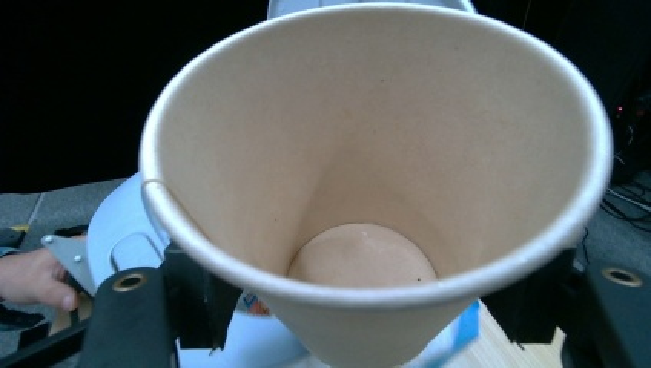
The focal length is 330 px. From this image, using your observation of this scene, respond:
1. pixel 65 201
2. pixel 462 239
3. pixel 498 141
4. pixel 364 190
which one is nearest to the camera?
pixel 498 141

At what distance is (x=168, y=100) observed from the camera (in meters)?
0.068

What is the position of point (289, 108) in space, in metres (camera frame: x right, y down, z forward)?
(-0.011, -0.023, 0.102)

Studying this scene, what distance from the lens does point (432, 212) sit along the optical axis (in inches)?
5.11

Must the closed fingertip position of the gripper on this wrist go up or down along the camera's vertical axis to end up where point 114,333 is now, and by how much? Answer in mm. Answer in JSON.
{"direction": "down", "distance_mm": 18}

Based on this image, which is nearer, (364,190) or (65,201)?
(364,190)

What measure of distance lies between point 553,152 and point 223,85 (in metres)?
0.075

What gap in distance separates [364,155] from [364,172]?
1.0 centimetres

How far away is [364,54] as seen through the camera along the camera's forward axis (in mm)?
95

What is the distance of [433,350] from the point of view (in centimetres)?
17.0

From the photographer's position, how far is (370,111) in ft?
0.368

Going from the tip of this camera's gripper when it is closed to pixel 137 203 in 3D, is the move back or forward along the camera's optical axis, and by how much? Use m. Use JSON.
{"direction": "forward", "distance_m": 0.091}

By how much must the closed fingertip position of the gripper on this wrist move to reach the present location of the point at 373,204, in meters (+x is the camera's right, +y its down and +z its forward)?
(0.014, 0.003, 0.042)

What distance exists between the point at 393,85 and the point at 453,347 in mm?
144

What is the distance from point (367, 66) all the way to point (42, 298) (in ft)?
1.322

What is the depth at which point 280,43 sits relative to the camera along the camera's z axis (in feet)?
0.290

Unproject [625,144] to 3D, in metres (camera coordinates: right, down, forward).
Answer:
(1.378, -0.178, 1.519)

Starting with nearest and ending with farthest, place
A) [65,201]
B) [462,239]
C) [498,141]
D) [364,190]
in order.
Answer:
[498,141] → [462,239] → [364,190] → [65,201]

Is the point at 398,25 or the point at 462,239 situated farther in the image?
the point at 462,239

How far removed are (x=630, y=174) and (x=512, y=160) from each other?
6.987ft

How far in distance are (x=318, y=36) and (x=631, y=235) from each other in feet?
6.111

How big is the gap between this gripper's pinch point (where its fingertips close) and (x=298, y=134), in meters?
0.029

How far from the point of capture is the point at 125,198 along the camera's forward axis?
0.208 meters

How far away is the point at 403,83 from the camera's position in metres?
0.098

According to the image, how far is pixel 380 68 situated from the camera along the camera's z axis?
97 millimetres

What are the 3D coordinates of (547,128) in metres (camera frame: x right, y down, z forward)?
(0.046, -0.012, 0.069)

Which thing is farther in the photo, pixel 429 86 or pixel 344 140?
pixel 344 140
